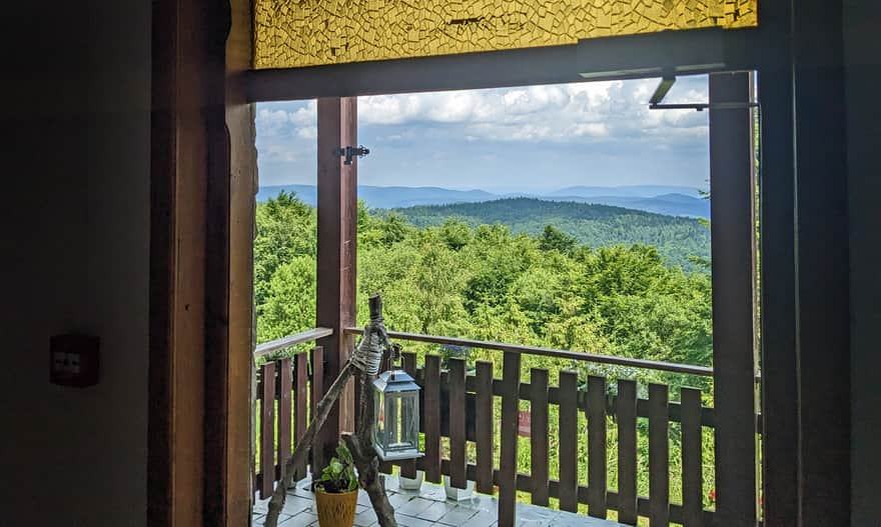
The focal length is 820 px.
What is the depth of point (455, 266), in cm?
431.8
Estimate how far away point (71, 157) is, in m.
2.235
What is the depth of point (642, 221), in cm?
388.0
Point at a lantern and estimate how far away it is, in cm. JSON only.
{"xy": [396, 416], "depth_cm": 344.0}
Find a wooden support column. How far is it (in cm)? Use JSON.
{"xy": [336, 259], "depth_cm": 403.1}
